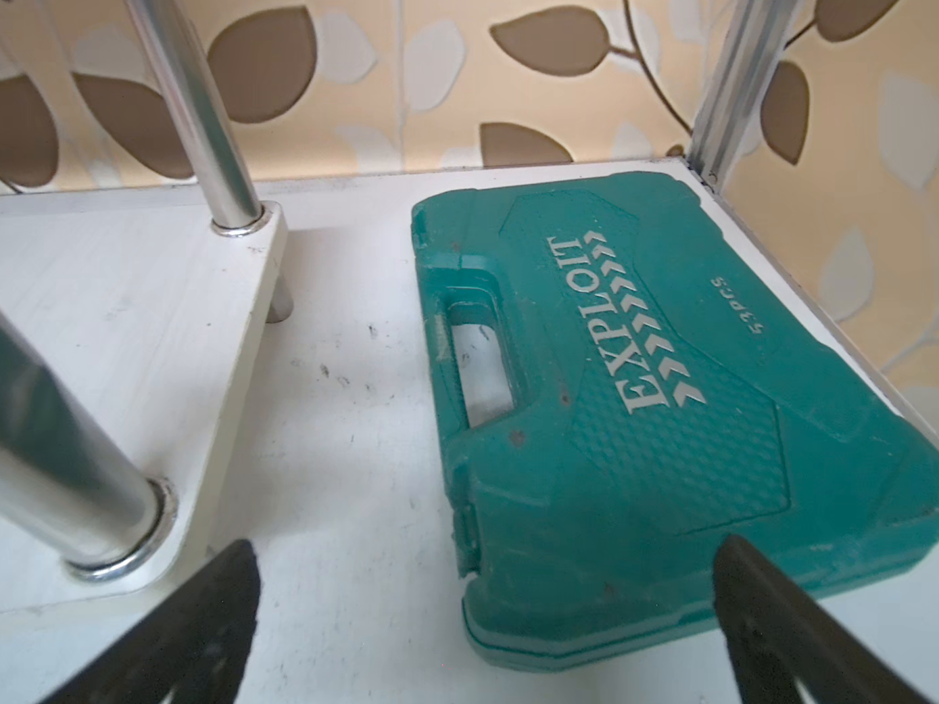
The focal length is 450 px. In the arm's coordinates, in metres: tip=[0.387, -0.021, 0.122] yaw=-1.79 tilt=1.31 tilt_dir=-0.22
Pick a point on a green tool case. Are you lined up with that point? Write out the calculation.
Green tool case: pixel (660, 366)
Where the gripper would land if it went straight down: (478, 699)
Offset right in the image ≈ 0.080 m
Offset up in the image ≈ 0.097 m
Image right, in the arm's axes = (cos(yaw), sin(yaw)) = (cos(-1.79), sin(-1.79)) = (-0.217, -0.976)
Image up, in the arm's axes = (-sin(yaw), cos(yaw)) = (0.976, -0.217)
Move = offset right × image right + offset up × image up = 0.080 × (-0.217, -0.976) + 0.097 × (0.976, -0.217) = (0.077, -0.099) m
Target = tip + move = (0.387, -0.021) + (0.077, -0.099) = (0.464, -0.120) m
Distance to move = √(0.077² + (-0.099)²) = 0.125 m
Lined up (within 0.02 m)? 0.125 ≥ 0.02, so no
